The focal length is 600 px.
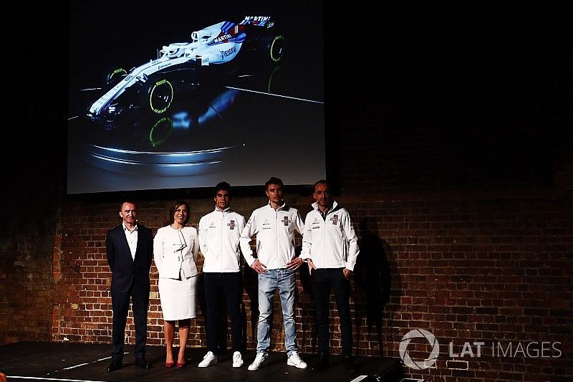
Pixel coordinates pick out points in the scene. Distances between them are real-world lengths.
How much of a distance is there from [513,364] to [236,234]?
2.71 meters

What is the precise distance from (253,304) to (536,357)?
2.71 meters

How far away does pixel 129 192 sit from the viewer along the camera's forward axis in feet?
21.6

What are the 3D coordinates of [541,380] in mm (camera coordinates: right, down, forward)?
(2213, 1639, 5203)

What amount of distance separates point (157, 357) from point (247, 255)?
4.69ft

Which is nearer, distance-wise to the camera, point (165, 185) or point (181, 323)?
point (181, 323)

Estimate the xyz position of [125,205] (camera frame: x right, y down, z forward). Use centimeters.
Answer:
(-144, 13, 536)

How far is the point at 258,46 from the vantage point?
246 inches

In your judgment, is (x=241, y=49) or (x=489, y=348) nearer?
(x=489, y=348)

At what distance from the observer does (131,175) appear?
21.7 ft

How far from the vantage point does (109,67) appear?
22.5 feet

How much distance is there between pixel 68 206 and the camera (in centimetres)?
698

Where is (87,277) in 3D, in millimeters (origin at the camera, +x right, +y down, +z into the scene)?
(-2264, 983, 6812)

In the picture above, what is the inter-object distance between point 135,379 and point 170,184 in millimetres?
2248

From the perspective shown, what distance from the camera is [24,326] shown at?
6980 mm

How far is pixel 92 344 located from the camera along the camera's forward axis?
6625 millimetres

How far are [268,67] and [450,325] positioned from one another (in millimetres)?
3097

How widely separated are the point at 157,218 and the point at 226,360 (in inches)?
72.6

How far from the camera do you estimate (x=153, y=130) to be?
6.58m

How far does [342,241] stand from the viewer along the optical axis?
5.17 metres
